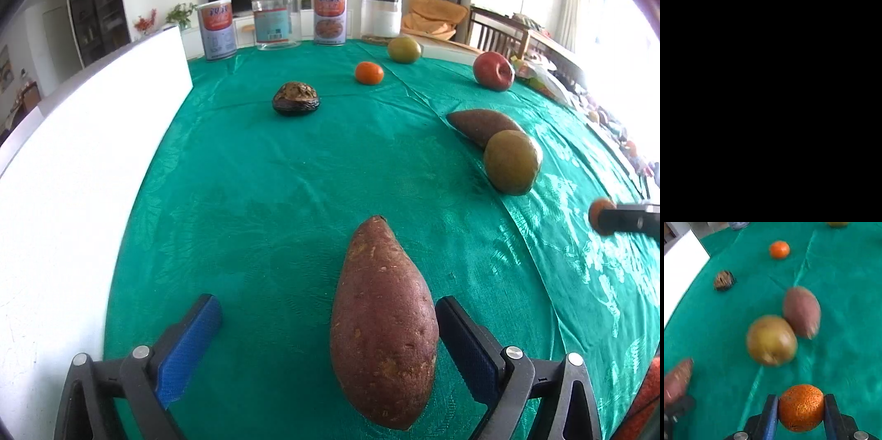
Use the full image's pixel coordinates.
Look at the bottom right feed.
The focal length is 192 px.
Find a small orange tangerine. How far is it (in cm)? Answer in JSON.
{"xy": [801, 414], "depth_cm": 10.5}
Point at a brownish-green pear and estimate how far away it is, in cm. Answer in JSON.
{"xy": [772, 341], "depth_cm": 16.3}
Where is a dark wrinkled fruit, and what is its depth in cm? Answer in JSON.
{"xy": [724, 281], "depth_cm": 28.7}
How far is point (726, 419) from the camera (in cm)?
18.1
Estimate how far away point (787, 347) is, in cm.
16.9
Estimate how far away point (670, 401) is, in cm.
19.1
